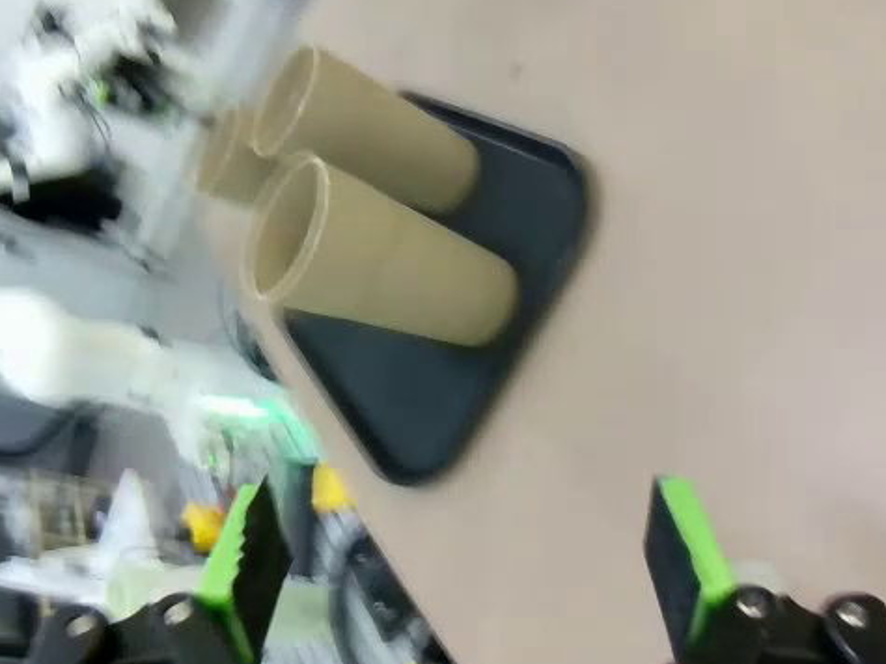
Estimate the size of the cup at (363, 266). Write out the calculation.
True size ~ 16.9 cm
Opposite edges: (260, 213), (495, 335)
Size in pixels = sqrt((495 - 260)**2 + (335 - 213)**2) = 265 px
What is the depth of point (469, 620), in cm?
39.9
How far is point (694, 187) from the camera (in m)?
0.37
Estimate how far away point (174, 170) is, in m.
3.84
